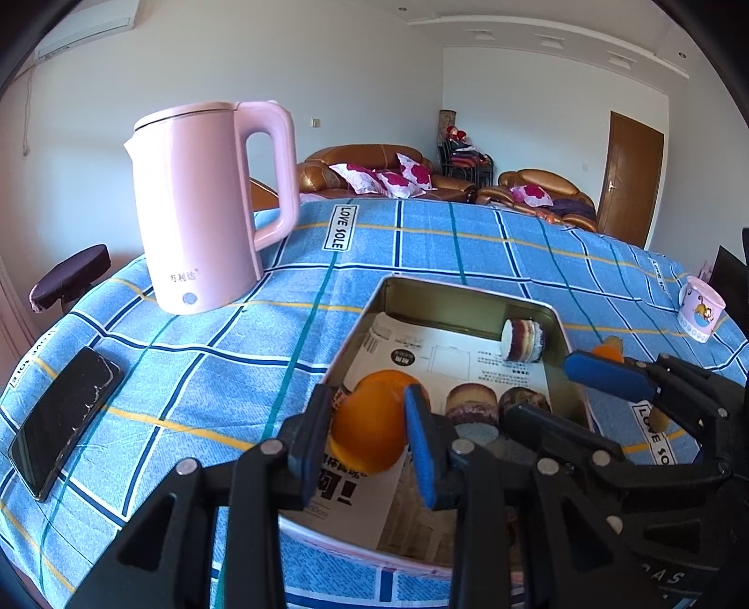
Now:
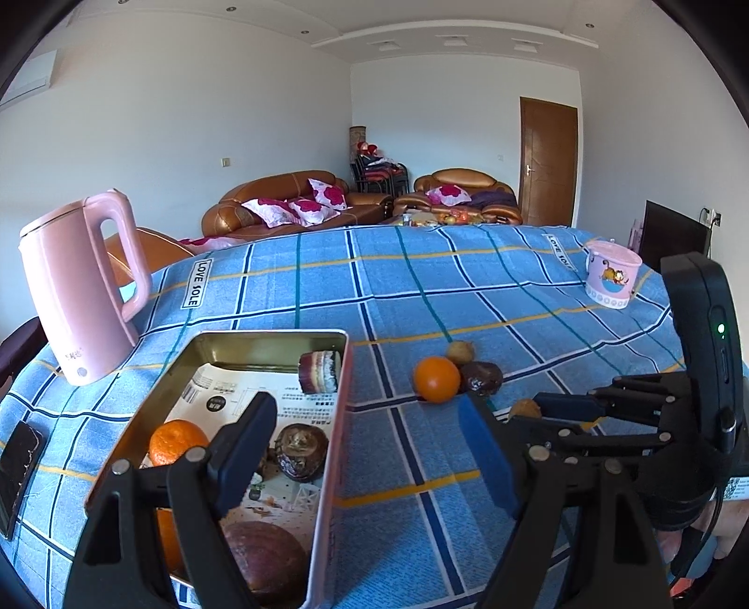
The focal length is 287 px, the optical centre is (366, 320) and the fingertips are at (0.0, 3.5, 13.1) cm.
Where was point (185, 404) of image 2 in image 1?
[367, 354]
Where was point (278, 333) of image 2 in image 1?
[480, 293]
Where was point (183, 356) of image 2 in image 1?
[375, 299]
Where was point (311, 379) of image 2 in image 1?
[521, 345]
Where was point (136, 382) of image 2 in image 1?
[277, 319]
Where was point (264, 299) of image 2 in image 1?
[424, 257]
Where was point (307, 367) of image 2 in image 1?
[520, 333]
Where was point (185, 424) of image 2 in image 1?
[405, 376]
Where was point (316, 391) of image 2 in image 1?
[518, 358]
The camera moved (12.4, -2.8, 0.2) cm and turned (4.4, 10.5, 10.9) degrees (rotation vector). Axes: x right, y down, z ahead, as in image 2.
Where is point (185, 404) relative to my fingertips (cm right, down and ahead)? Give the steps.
In image 1: (367, 354)
Lens distortion: too large to triangulate
Depth ≈ 20.1 cm
Right of the camera ≈ -15.3 cm
Down from the camera ≈ 7.2 cm
Offset = (right, down, depth) - fingertips = (-15.3, 7.2, 20.1) - (0.0, 3.5, 13.1) = (-15.3, 3.7, 7.0) cm
Between the fingers? no
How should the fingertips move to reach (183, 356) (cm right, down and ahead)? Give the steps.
In image 1: (375, 299)
Lens distortion: too large to triangulate
Depth ≈ 21.2 cm
Right of the camera ≈ -15.9 cm
Down from the camera ≈ 3.1 cm
Offset = (right, down, depth) - fingertips = (-15.9, 3.1, 21.2) - (0.0, 3.5, 13.1) = (-15.9, -0.4, 8.1) cm
Between the fingers? no
